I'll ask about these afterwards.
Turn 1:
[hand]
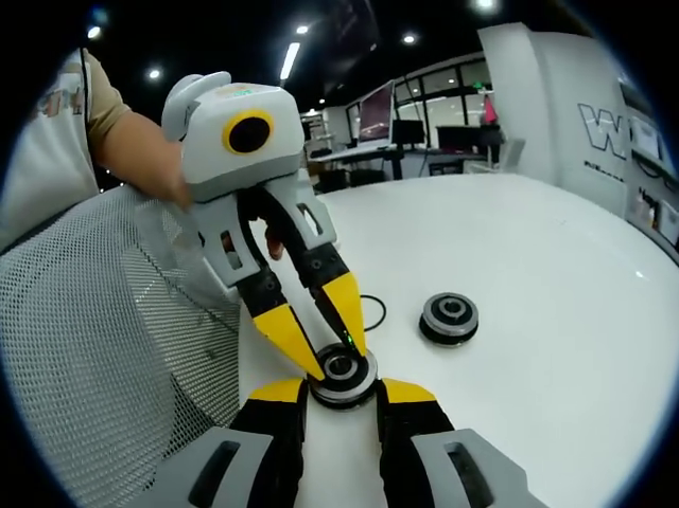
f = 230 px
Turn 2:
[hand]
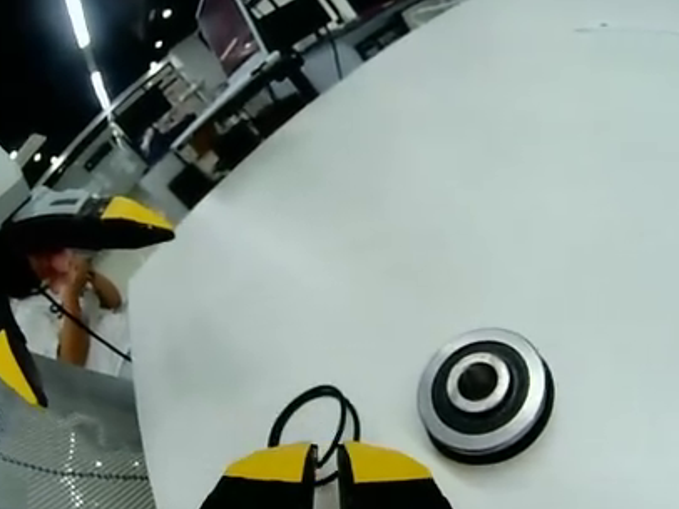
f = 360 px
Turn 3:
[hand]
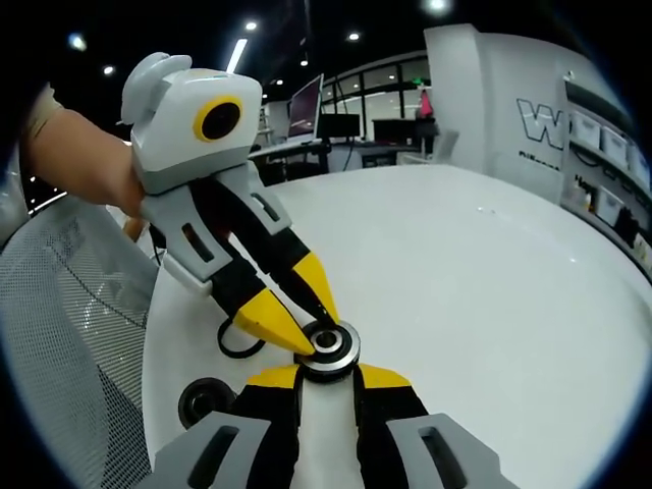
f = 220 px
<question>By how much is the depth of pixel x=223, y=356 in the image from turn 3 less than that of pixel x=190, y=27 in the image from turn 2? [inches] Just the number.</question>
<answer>139.5</answer>
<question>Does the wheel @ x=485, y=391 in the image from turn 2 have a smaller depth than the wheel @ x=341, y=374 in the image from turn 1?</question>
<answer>Yes.</answer>
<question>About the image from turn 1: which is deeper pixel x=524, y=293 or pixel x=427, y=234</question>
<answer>pixel x=427, y=234</answer>
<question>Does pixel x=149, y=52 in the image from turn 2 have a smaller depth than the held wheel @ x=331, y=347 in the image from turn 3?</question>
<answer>No.</answer>
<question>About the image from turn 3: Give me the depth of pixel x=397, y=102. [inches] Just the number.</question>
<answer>107.1</answer>
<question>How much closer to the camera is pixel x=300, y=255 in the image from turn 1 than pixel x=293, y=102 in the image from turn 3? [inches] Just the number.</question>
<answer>24.3</answer>
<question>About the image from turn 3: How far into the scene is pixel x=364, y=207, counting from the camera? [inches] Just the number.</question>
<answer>14.6</answer>
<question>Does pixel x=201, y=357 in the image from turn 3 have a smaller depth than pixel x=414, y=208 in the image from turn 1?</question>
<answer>Yes.</answer>
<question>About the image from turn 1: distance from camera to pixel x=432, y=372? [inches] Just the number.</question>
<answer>5.0</answer>
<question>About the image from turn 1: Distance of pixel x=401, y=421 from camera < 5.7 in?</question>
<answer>Yes.</answer>
